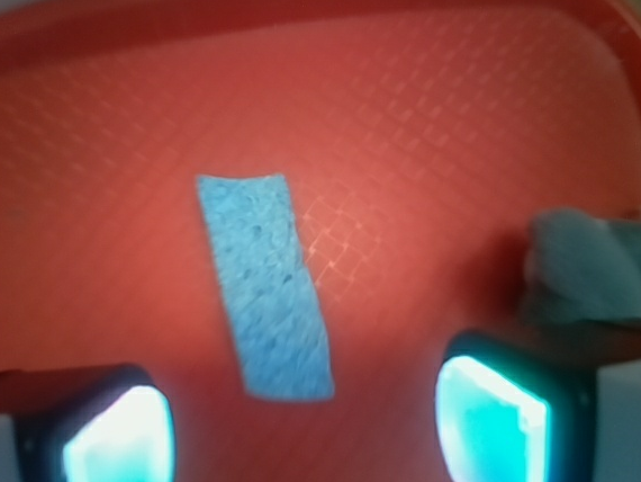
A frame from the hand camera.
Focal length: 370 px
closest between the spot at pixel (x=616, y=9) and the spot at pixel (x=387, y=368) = spot at pixel (x=387, y=368)
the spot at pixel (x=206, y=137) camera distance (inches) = 5
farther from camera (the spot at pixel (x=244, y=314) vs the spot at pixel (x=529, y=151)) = spot at pixel (x=529, y=151)
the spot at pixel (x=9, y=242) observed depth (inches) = 5
